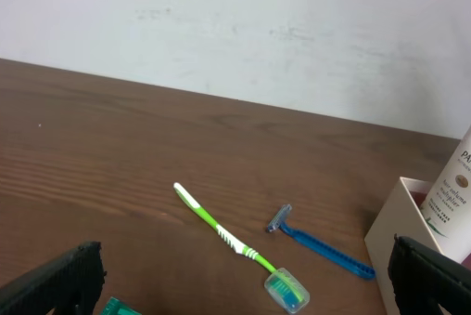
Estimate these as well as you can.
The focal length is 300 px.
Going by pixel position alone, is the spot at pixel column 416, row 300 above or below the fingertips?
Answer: In the frame, the spot at pixel column 416, row 300 is below the fingertips.
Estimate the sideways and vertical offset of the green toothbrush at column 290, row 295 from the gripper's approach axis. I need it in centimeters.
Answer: You'd move 4.3 centimeters right and 15.4 centimeters down.
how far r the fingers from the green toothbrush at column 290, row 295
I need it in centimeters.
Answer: 19.1 centimeters in a straight line.
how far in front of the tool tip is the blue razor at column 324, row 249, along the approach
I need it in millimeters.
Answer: Close to 168 millimeters.
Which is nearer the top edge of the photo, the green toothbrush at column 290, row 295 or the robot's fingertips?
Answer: The robot's fingertips are nearer the top of the photo than the green toothbrush at column 290, row 295.
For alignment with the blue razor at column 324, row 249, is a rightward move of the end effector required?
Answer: yes
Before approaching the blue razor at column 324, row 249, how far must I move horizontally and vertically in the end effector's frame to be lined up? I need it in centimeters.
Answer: Go 8.8 centimeters right and 16.3 centimeters down.
